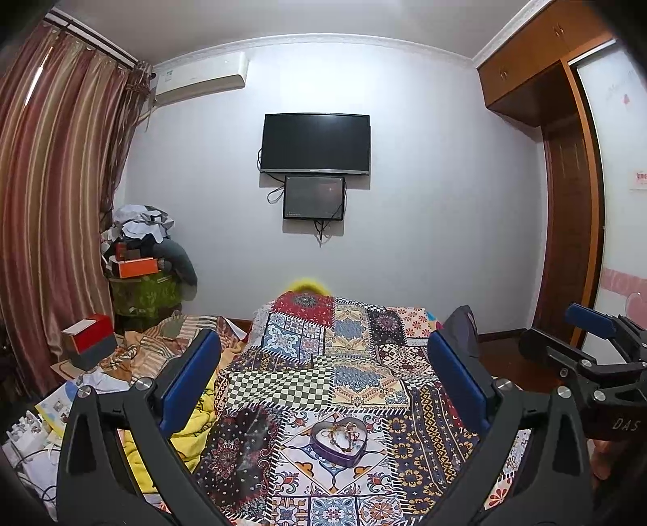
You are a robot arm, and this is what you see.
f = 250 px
**please estimate depth for the point at (330, 182)
A: 1.56 meters
B: 2.88 meters
C: 0.84 meters
D: 5.34 meters**
A

**For this image, determine the depth of the point at (493, 349).
A: 0.93 meters
B: 1.66 meters
C: 5.32 meters
D: 2.97 meters**
B

**How far do you reckon the point at (444, 111) is from the point at (493, 349)?
A: 1.98 meters
B: 0.55 meters
C: 1.04 meters**
A

**How far into the scene is the point at (493, 340), counting from the camera?
A: 3.85 meters
B: 1.78 meters
C: 0.82 meters**
B

**From this vantage point, how far off is the point at (438, 158)?
A: 1.58 meters
B: 2.34 meters
C: 3.48 meters**
A

**How much further from the lens than the point at (261, 432) is the point at (444, 111)?
A: 1.62 meters
B: 1.13 meters**
B

**How far does the point at (178, 277) lie from the point of view of this shot?
A: 3.60 meters
B: 17.01 meters
C: 7.82 meters
D: 1.65 meters**
D

